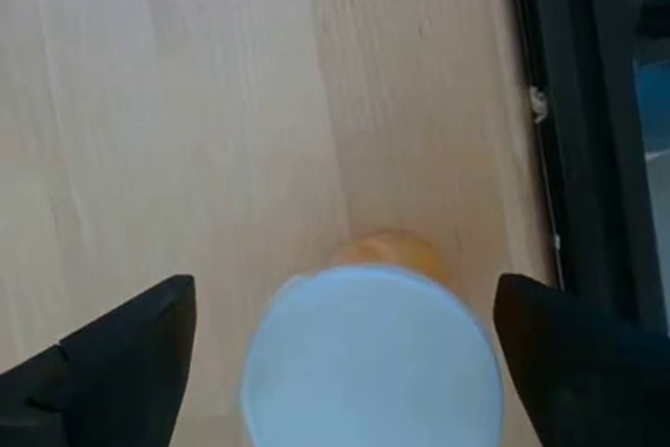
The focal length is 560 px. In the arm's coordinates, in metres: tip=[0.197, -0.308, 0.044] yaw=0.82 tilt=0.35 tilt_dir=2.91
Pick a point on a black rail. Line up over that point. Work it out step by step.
Black rail: pixel (561, 100)
Going straight down, the gripper lands at: (342, 304)
Gap right in the picture: about 0.052 m
Gap up in the picture: about 0.046 m
Picture right, in the arm's axes = (cos(yaw), sin(yaw)) = (cos(0.82), sin(0.82)) = (0.682, 0.731)
Picture up, in the arm's axes = (-sin(yaw), cos(yaw)) = (-0.731, 0.682)
Move = gap right * picture right + gap up * picture up = 0.052 * (0.682, 0.731) + 0.046 * (-0.731, 0.682) = (0.002, 0.069) m
Goal = tip + move = (0.197, -0.308) + (0.002, 0.069) = (0.199, -0.239) m
Distance to move = sqrt(0.002^2 + 0.069^2) = 0.069 m
Already lined up (within 0.02 m)? 0.069 >= 0.02, so no
